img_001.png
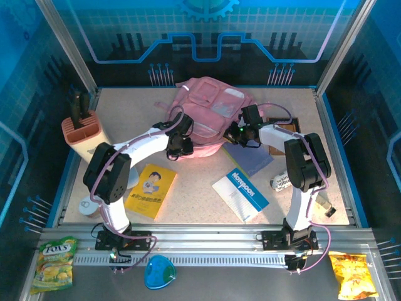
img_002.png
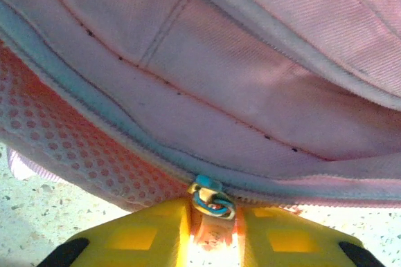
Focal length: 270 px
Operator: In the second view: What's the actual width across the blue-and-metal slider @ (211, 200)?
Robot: 0.015 m
